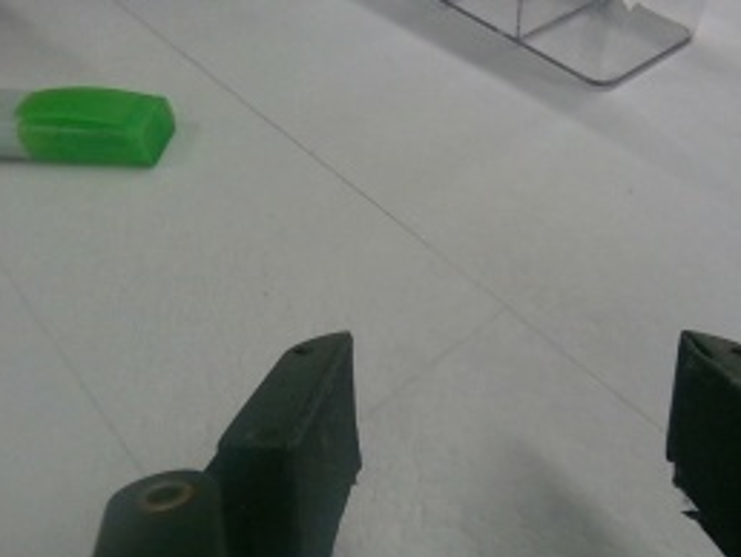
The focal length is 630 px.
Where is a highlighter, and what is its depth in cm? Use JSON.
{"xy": [10, 122], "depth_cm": 19.1}
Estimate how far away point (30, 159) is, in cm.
19.8
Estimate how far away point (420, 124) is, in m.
0.212
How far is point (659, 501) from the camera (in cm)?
13.6
